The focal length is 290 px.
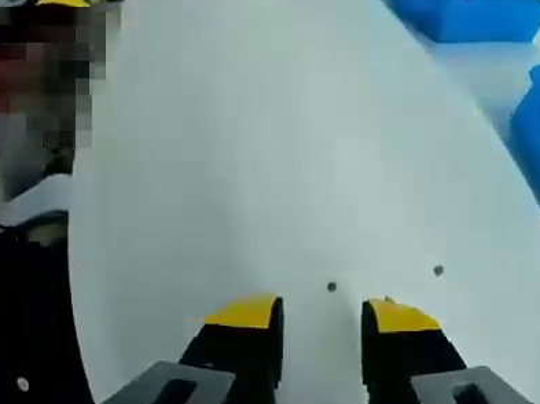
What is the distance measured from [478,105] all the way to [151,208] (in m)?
0.246

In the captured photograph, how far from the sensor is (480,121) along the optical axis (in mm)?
165

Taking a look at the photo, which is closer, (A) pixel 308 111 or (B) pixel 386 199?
(B) pixel 386 199

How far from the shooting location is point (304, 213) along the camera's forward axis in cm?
16.2

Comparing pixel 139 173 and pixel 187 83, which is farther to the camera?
pixel 187 83

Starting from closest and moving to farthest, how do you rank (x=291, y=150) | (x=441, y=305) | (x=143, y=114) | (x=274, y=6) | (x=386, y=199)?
(x=441, y=305), (x=386, y=199), (x=291, y=150), (x=143, y=114), (x=274, y=6)

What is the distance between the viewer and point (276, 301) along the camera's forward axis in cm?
10.2

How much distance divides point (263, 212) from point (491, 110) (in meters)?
0.186

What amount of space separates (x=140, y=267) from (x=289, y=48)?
19.8 cm

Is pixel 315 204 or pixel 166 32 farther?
pixel 166 32

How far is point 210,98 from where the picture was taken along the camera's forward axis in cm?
20.6

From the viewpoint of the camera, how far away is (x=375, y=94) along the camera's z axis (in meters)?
0.186

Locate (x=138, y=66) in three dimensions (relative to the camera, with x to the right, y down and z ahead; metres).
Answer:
(-0.133, -0.123, 0.239)

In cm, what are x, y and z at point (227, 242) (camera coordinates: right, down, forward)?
(-2.4, 2.3, 16.2)

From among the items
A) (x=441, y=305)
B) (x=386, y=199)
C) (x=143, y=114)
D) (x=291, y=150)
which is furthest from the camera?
(x=143, y=114)

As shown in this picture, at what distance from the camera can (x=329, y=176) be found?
168 mm

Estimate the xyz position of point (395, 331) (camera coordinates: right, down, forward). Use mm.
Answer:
(37, 43, 80)

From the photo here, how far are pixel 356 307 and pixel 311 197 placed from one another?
0.066m

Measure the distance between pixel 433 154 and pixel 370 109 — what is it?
0.053m

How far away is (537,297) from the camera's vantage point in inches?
4.49

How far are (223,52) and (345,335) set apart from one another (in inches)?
9.05

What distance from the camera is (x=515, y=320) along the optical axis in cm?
11.4

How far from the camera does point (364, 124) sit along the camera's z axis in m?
0.178
